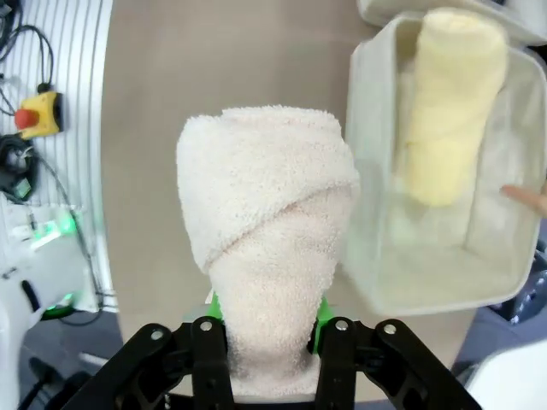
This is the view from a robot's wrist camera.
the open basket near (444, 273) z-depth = 34.5 centimetres.
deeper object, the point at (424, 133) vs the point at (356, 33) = The point at (356, 33).
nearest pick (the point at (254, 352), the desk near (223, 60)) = The point at (254, 352).
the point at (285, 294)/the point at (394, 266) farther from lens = The point at (394, 266).
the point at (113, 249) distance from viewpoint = 40.1 centimetres.
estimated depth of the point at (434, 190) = 31.6 centimetres.
